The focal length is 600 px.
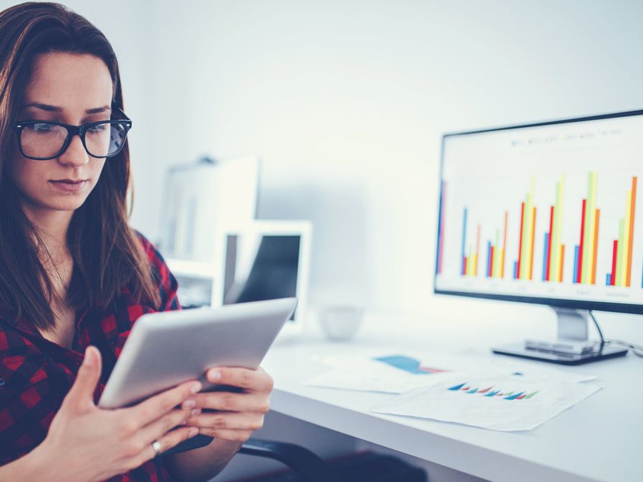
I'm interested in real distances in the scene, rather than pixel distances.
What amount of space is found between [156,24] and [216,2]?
38 cm

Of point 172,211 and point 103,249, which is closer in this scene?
point 103,249

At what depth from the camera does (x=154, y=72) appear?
2.43m

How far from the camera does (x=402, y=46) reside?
5.37 feet

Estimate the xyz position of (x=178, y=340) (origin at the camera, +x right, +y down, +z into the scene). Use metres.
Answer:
(-0.14, 0.10, 0.60)

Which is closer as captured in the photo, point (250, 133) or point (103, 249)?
point (103, 249)

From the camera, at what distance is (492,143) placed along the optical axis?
4.12ft

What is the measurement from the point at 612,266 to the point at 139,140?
1898mm

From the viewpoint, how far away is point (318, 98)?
72.3 inches

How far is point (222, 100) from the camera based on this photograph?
2.15 metres

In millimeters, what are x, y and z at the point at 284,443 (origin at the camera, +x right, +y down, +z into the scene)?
(-57, 311, 921)

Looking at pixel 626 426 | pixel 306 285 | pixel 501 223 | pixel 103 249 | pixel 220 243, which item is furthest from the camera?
pixel 220 243

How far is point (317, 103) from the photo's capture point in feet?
6.04

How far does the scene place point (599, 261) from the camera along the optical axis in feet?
3.67

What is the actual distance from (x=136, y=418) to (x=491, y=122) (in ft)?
3.78

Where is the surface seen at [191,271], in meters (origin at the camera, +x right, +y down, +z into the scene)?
(-0.41, 0.10, 1.89)

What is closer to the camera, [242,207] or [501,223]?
[501,223]

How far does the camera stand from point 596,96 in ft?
4.33

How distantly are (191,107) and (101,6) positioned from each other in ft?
1.70

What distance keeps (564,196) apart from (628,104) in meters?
0.29

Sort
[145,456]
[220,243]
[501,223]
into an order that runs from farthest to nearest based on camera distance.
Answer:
[220,243]
[501,223]
[145,456]

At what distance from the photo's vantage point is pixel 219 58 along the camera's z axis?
2155mm

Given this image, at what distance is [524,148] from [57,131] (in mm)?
861
